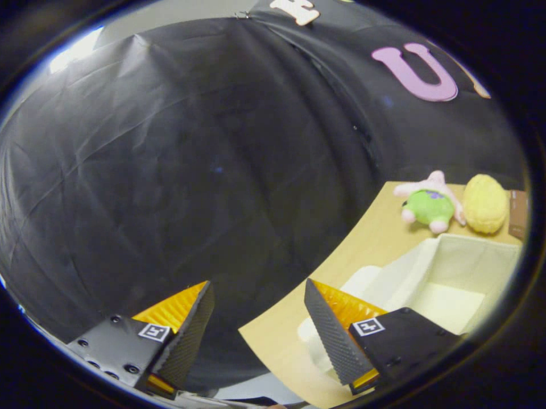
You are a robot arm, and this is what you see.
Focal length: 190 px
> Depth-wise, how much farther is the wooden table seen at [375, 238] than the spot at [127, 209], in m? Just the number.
0.127
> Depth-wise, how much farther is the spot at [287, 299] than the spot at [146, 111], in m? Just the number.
0.135
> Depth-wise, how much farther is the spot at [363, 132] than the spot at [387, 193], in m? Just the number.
0.135
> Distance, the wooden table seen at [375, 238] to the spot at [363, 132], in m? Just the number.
0.568
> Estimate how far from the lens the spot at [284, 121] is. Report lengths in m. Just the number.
0.548
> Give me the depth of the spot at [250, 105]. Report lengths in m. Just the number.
0.488
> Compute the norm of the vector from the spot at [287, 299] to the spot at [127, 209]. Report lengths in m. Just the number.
0.522
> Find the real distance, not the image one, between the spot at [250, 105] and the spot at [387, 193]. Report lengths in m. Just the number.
0.576
